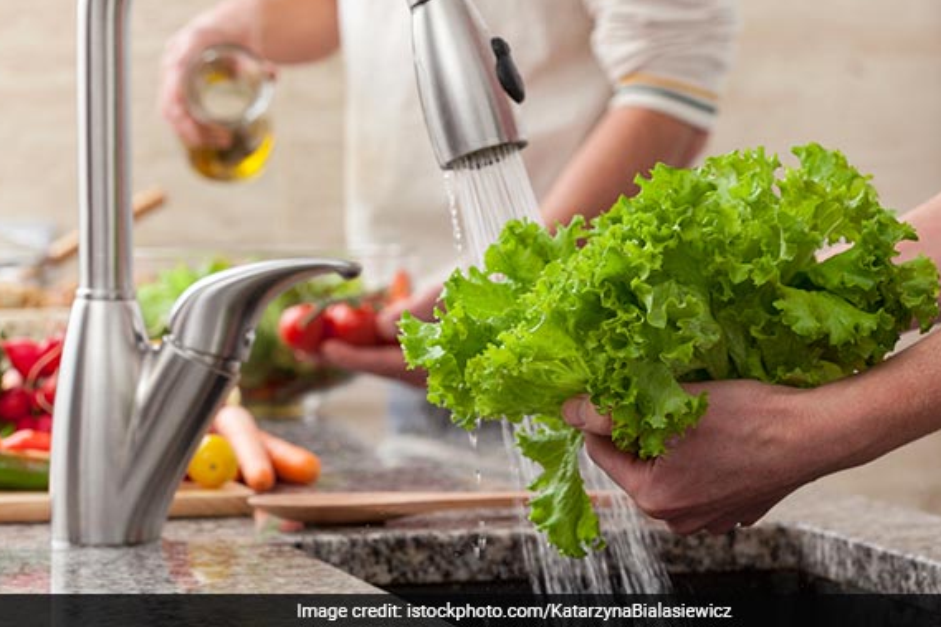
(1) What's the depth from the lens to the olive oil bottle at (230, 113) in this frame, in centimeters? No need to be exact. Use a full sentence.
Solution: The distance from the camera to the olive oil bottle at (230, 113) is 277 cm.
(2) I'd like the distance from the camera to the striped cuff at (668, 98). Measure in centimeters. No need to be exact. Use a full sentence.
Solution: The striped cuff at (668, 98) lies at roughly 257 cm from the camera.
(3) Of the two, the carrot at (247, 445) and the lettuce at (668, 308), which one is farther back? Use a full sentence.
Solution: As for the carrot at (247, 445) and the lettuce at (668, 308), the farther away is the carrot.
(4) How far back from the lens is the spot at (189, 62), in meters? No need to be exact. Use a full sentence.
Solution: Looking through the camera, the spot at (189, 62) is about 2.77 m away.
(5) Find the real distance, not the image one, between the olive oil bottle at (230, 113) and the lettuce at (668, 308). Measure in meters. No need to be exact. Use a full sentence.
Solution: As the crow flies, the olive oil bottle at (230, 113) to the lettuce at (668, 308) is 1.30 m.
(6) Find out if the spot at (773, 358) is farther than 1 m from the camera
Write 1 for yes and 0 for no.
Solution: 1
